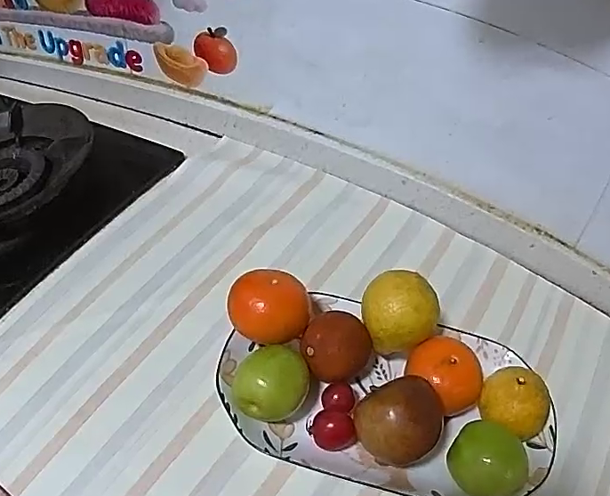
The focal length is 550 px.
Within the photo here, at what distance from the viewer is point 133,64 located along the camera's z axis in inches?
27.27

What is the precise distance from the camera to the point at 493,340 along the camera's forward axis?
446 mm

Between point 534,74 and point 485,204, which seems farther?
point 485,204

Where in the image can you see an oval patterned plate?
[417,481]

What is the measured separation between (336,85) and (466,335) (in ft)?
0.944

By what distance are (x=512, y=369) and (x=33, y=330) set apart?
414mm

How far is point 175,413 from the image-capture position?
0.407 meters

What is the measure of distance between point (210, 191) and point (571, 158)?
376 mm

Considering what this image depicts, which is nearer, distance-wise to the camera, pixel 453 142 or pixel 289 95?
pixel 453 142

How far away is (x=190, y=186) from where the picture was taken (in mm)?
604

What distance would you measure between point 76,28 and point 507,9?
1.890 feet

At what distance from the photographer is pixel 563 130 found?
1.490ft

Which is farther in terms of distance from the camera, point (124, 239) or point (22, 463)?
point (124, 239)

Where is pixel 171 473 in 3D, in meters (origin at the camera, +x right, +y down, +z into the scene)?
(-0.099, 0.165, 0.371)

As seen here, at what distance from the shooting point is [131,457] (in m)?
0.378

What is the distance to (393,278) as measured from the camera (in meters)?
0.413

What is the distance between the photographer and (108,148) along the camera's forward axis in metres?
0.654

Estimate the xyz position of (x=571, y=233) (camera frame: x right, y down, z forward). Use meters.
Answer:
(0.269, -0.027, 0.511)
